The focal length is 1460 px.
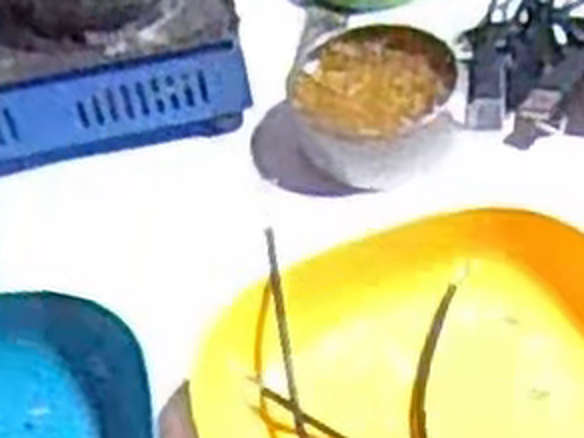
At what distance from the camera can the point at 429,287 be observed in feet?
1.559

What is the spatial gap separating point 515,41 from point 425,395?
0.168 meters

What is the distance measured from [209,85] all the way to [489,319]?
146 mm

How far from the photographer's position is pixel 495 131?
0.539m

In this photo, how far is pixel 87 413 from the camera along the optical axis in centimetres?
46.5

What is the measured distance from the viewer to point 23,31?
555mm

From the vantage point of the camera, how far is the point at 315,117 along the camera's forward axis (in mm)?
546

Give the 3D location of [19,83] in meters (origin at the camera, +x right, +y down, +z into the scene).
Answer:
(-0.098, -0.049, 0.540)

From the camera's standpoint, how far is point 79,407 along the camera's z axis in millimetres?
467

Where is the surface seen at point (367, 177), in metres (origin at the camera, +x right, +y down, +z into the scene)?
(0.027, -0.015, 0.529)

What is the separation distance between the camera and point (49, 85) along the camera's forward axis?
54.4cm

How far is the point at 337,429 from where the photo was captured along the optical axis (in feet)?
1.460

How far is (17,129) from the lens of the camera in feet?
1.802

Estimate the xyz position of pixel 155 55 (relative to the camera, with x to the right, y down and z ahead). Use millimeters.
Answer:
(-50, -60, 544)
